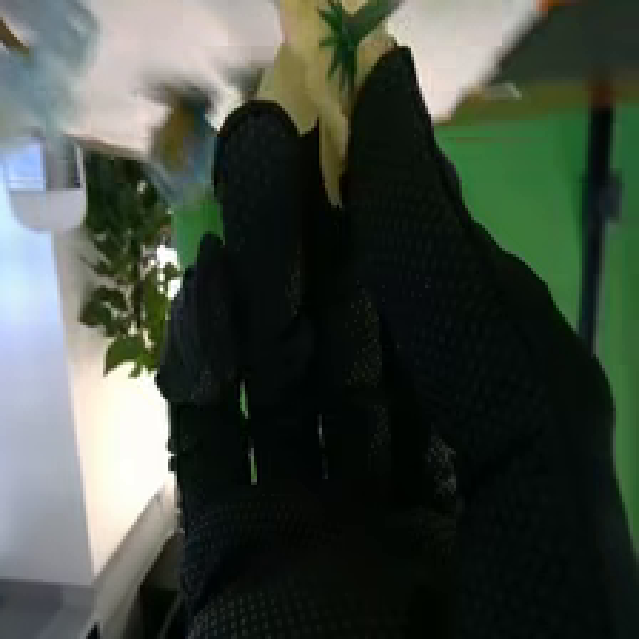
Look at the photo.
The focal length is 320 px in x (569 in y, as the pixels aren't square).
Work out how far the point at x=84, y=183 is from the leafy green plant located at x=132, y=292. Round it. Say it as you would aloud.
Fifty-nine centimetres

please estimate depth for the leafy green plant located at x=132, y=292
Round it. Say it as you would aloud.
Two hundred seventy-one centimetres

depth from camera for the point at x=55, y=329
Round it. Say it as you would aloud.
Two hundred forty-two centimetres

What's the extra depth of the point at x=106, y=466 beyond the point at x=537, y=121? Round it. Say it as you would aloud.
Two hundred forty-two centimetres

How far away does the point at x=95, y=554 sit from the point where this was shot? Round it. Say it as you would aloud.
Two hundred seventy-one centimetres

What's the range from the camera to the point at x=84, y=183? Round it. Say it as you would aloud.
Two hundred thirty-two centimetres

